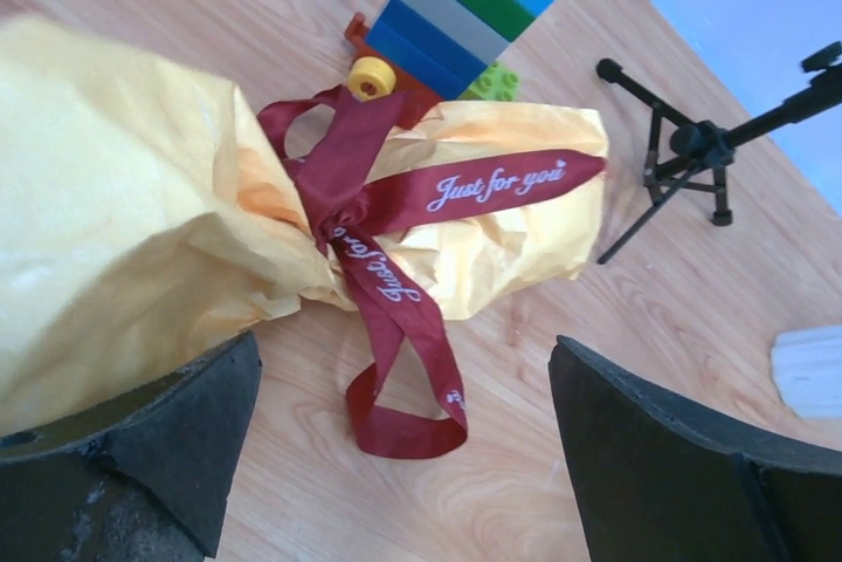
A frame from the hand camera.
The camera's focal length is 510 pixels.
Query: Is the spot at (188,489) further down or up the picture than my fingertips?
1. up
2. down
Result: 2
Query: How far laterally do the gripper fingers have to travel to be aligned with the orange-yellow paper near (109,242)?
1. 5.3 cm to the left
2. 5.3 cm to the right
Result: 1
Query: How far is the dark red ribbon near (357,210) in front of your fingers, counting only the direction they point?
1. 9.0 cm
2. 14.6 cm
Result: 1
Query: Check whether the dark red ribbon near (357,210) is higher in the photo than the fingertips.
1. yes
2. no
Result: 1
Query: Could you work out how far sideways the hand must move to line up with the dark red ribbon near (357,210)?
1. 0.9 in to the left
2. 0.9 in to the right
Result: 1
